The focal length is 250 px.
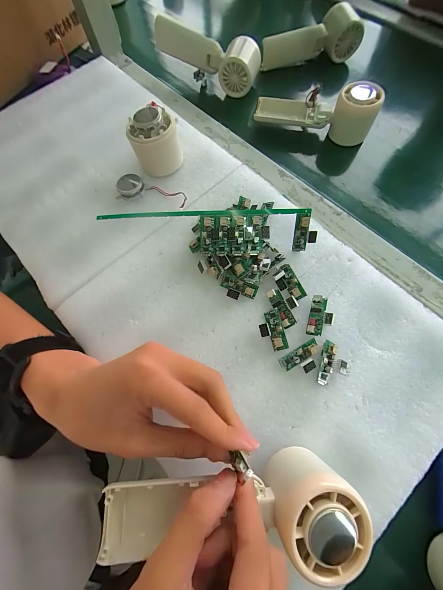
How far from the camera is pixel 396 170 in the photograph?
0.86 metres

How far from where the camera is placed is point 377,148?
906 mm

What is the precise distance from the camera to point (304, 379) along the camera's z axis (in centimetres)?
22.2

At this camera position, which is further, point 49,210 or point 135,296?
point 49,210

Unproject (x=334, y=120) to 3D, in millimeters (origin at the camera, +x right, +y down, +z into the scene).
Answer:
(157, -243, 342)

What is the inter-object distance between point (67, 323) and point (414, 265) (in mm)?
388

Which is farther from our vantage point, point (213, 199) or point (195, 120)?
point (195, 120)

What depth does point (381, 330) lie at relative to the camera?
9.33 inches

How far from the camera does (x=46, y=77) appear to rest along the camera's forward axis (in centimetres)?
40.4

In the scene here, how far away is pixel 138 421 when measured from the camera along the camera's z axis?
6.33 inches

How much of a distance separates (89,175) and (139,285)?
0.18 m

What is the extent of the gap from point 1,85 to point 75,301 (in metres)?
0.42

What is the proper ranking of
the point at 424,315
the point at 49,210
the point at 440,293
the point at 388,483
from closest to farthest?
the point at 388,483 < the point at 424,315 < the point at 440,293 < the point at 49,210

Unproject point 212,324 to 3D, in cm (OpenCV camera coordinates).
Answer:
(-0.8, 2.8, 23.9)

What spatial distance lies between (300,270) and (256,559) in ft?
0.71

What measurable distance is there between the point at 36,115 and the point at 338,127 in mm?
447

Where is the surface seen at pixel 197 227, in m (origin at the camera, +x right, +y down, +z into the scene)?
(-0.025, -0.070, 0.256)

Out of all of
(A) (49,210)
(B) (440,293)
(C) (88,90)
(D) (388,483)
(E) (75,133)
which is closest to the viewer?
(D) (388,483)

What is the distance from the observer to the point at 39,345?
8.30 inches

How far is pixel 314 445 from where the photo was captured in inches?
8.07

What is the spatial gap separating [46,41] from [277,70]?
399mm

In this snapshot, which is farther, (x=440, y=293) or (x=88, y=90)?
(x=88, y=90)

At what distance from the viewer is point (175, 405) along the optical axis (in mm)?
155
